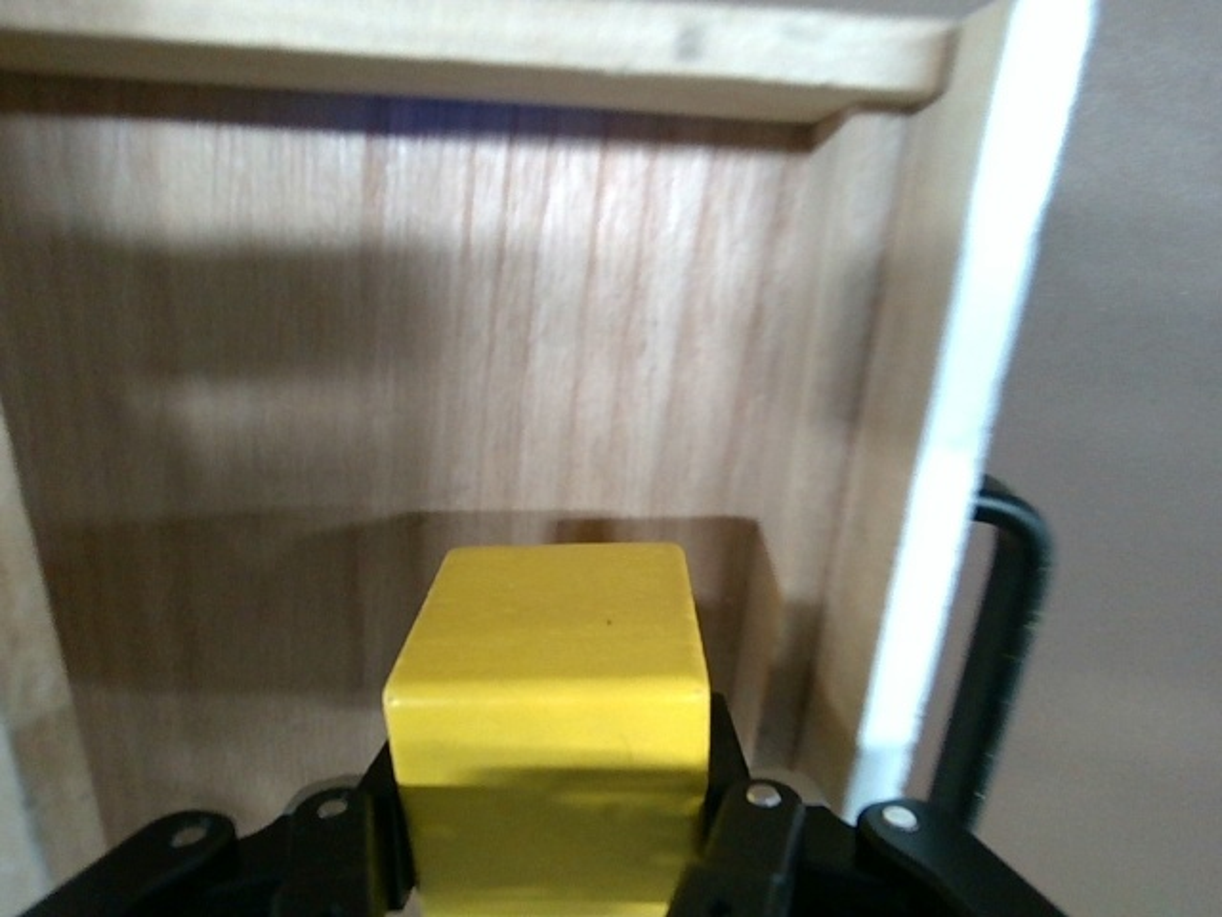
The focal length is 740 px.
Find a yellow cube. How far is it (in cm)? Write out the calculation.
Pixel: (545, 702)
Edges: (388, 730), (707, 730)
Span in pixels = 707 − 388 = 319 px
True span ≈ 5.2 cm
Distance = focal length × true span ÷ span in pixels = 740 × 5.2 ÷ 319 = 12.1 cm
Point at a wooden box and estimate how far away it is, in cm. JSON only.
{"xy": [379, 285], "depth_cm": 15.7}
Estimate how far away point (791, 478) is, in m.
0.14
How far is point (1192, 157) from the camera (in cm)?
25.1
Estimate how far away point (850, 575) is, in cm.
13.5
